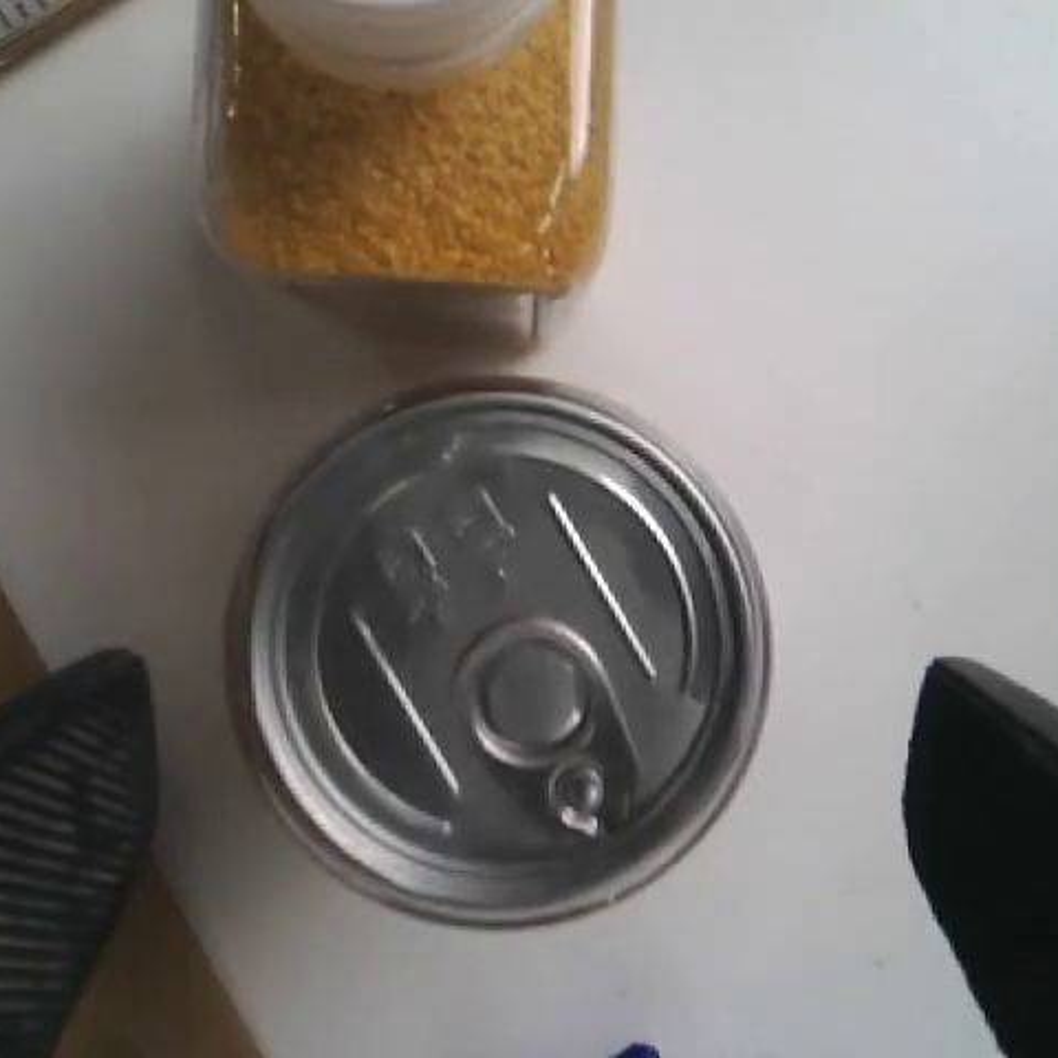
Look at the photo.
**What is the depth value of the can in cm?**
Close to 14.9 cm.

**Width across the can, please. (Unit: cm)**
roughly 7.4 cm

